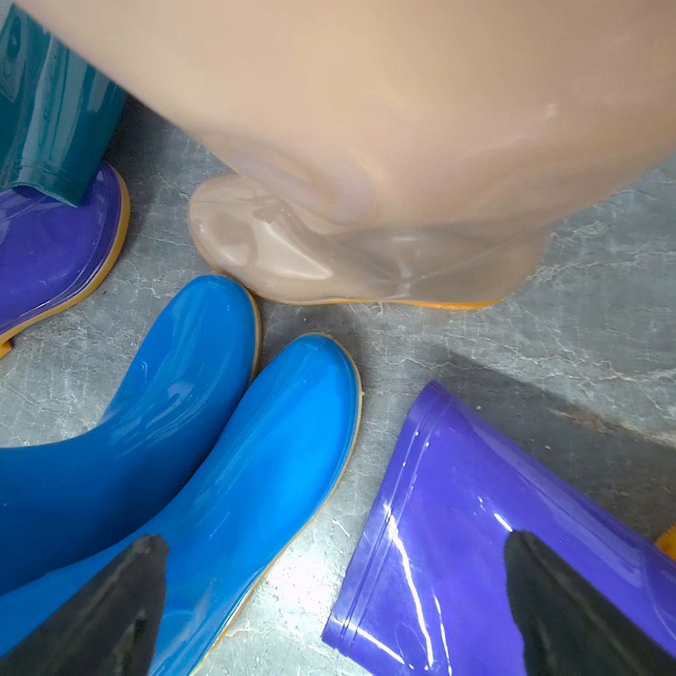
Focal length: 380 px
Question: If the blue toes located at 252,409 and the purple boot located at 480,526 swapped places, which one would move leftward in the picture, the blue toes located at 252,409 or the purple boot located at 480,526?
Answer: the purple boot

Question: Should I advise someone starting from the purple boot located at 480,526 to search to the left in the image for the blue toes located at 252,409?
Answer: yes

